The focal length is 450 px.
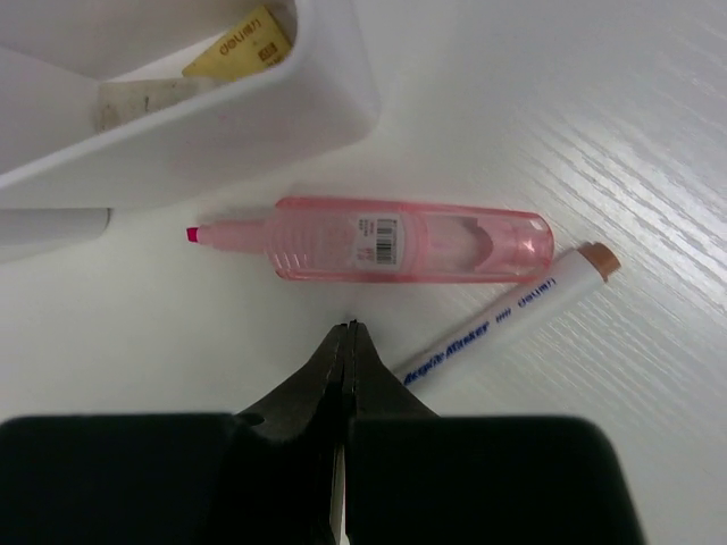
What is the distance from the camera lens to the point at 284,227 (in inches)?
5.43

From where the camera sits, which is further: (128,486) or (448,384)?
(448,384)

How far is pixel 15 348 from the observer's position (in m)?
0.180

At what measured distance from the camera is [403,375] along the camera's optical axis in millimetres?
149

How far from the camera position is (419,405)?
81 mm

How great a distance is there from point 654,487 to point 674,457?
12mm

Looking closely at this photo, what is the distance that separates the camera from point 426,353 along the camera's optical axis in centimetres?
14.7

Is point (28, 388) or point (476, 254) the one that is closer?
point (476, 254)

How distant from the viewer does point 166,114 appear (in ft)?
0.260

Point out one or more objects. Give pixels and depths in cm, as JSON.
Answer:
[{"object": "brown cap", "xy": [601, 261], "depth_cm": 13.2}, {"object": "yellow eraser", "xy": [241, 42], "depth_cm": 12.9}, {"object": "pink highlighter", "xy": [403, 241], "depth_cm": 13.2}, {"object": "tray wall", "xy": [227, 119], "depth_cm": 8.8}, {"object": "beige eraser", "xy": [136, 100], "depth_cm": 13.0}]

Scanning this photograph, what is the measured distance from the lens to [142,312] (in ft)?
0.545

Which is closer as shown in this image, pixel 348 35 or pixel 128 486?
pixel 128 486

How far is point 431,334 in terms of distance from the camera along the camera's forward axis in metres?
0.146

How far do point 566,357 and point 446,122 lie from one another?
8.1cm

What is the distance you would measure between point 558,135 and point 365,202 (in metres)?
0.060

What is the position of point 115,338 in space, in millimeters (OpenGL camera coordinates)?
(-96, -24, -170)

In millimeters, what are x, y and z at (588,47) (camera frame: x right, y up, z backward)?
(63, 65, -126)

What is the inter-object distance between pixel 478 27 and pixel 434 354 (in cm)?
10.0
